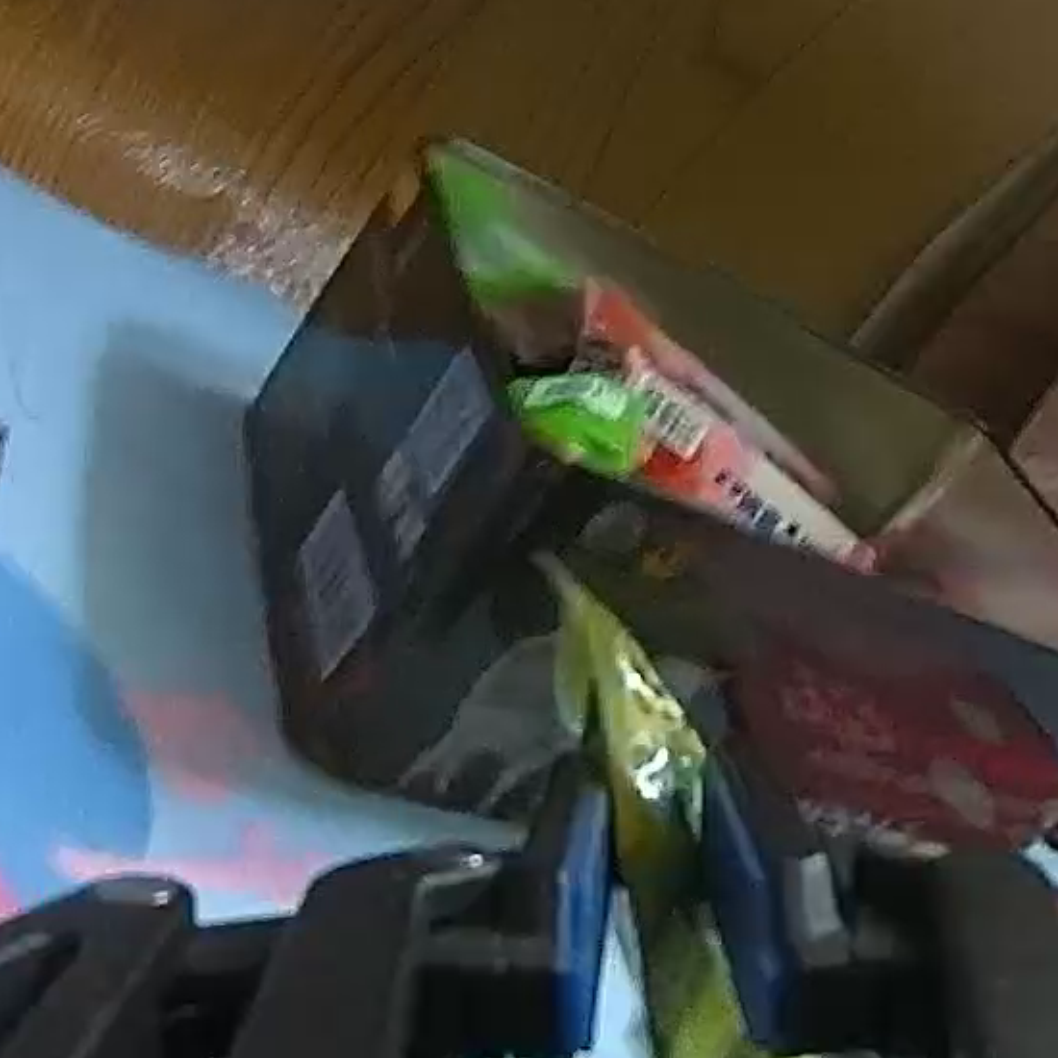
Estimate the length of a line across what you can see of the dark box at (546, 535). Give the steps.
Physical size ≈ 21.5 cm
Edges: (271, 371), (1042, 830)
Apparent size = √((1042 − 271)² + (830 − 371)²) = 897 px
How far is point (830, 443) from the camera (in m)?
0.410
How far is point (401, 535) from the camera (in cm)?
24.6
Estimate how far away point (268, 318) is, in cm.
37.1
